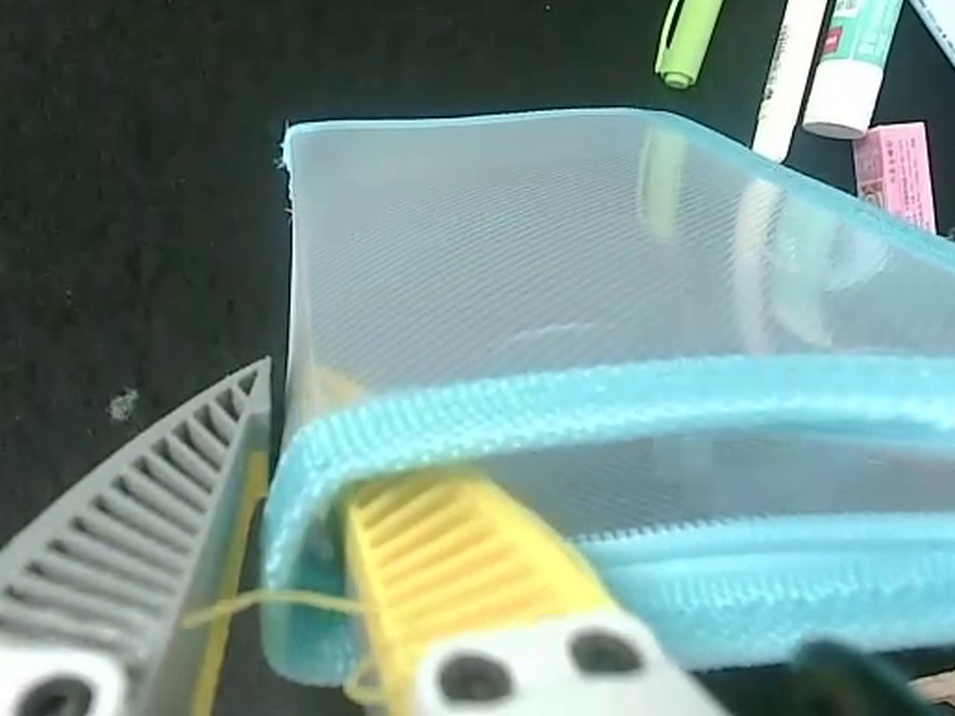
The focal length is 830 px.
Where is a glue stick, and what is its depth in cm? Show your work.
Location: (850, 74)
Edges: (837, 2), (895, 18)
Span in the image = √((895 − 837)² + (18 − 2)²) = 60 px
Real span ≈ 2.4 cm
Distance from the camera = focal length × real span / span in the image = 830 × 2.4 / 60 = 33.2 cm
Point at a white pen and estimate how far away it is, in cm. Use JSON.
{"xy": [791, 61], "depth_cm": 34.5}
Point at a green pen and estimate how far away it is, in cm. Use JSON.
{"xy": [693, 13], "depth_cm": 34.9}
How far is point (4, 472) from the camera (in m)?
0.323
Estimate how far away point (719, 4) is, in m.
0.350
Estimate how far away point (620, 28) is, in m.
0.352
